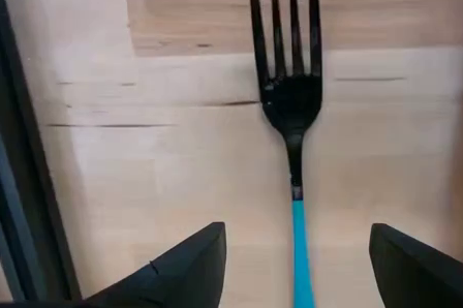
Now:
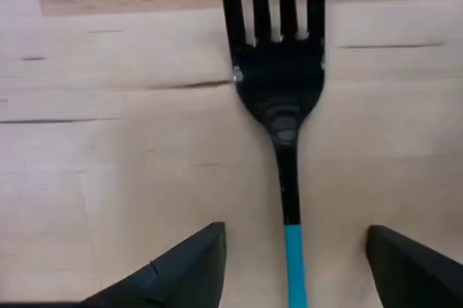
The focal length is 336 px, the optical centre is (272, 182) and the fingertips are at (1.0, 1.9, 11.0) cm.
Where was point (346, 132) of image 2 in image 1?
[337, 138]
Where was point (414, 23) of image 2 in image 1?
[385, 64]
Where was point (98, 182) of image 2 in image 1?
[165, 168]
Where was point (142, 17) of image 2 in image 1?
[200, 58]
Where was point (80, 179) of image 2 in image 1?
[153, 165]
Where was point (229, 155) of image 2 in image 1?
[255, 152]
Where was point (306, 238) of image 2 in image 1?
[307, 211]
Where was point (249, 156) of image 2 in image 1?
[269, 153]
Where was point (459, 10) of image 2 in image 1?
[415, 56]
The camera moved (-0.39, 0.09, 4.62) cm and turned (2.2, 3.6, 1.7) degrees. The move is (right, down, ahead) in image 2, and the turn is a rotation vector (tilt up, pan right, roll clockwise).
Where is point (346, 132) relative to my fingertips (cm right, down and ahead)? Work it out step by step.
In image 1: (337, 138)
Lens distortion: small
Without the rotation = (337, 138) rotated by (-2.2, -3.6, -1.7) degrees = (314, 150)
Parallax in x = 314 - 346 = -32 px
Pixels from centre = 314 - 272 = 42 px
Depth = (focal length * move right - pixels from centre * move ahead) / parallax = (336 * (-0.39) - 42 * 4.62) / (-32) = (-131.04 - 194.04) / (-32) = -325.08 / (-32) = 10.2 cm
Right of the camera = (x - centre x) * depth / focal length = (346 - 272) * 10.2 / 336 = 2.2 cm
Down from the camera = (y - centre y) * depth / focal length = (132 - 182) * 10.2 / 336 = -1.5 cm
Offset = (right, down, depth) - fingertips = (2.2, -1.5, 10.2) - (1.0, 1.9, 11.0) = (1.2, -3.4, -0.8) cm
Between the fingers? no
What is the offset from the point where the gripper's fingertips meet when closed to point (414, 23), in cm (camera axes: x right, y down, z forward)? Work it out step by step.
In image 1: (385, 64)
Lens distortion: small
Without the rotation = (385, 64) rotated by (-2.2, -3.6, -1.7) degrees = (357, 77)
Parallax in x = 357 - 414 = -57 px
Pixels from centre = 357 - 272 = 85 px
Depth = (focal length * move right - pixels from centre * move ahead) / parallax = (336 * (-0.39) - 85 * 4.62) / (-57) = (-131.04 - 392.7) / (-57) = -523.74 / (-57) = 9.2 cm
Right of the camera = (x - centre x) * depth / focal length = (414 - 272) * 9.2 / 336 = 3.9 cm
Down from the camera = (y - centre y) * depth / focal length = (23 - 182) * 9.2 / 336 = -4.4 cm
Offset = (right, down, depth) - fingertips = (3.9, -4.4, 9.2) - (1.0, 1.9, 11.0) = (2.9, -6.3, -1.8) cm
Between the fingers? no
